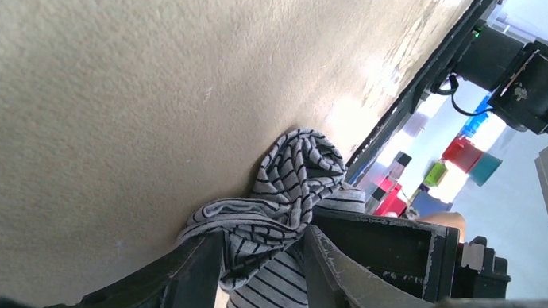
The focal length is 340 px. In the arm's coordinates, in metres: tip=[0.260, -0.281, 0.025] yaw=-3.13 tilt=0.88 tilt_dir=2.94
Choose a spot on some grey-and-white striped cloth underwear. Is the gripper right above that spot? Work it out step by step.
Grey-and-white striped cloth underwear: at (260, 222)
Spot straight below the gripper: (261, 228)
Error right in the image ≈ 0.000 m
Error up in the image ≈ 0.005 m
Image right, in the arm's axes = (cos(yaw), sin(yaw)) = (cos(-3.13), sin(-3.13)) = (-1.000, -0.012)
Image up, in the arm's axes = (-sin(yaw), cos(yaw)) = (0.012, -1.000)
Move = error right * image right + error up * image up = 0.000 * (-1.000, -0.012) + 0.005 * (0.012, -1.000) = (0.000, -0.005) m
Goal = tip + move = (0.260, -0.281) + (0.000, -0.005) = (0.260, -0.286) m
Distance to move = sqrt(0.000^2 + (-0.005)^2) = 0.005 m
Lined up (within 0.02 m)? 0.005 < 0.02, so yes
